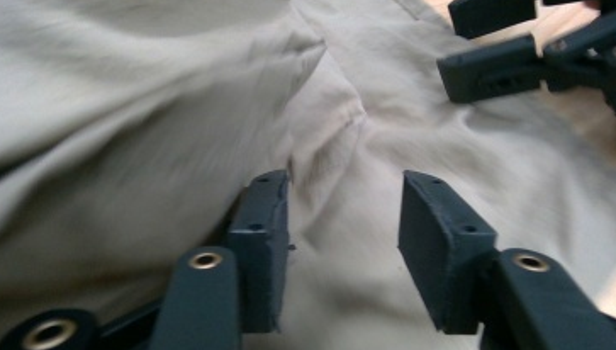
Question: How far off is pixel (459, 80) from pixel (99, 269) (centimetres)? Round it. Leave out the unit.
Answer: 16

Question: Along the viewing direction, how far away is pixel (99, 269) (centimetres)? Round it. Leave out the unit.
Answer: 10

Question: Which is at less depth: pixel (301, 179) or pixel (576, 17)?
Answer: pixel (301, 179)

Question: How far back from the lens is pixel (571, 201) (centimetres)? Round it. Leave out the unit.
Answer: 16

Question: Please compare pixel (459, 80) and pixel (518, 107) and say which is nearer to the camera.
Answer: pixel (459, 80)

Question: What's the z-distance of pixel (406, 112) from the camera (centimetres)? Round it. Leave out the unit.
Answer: 18

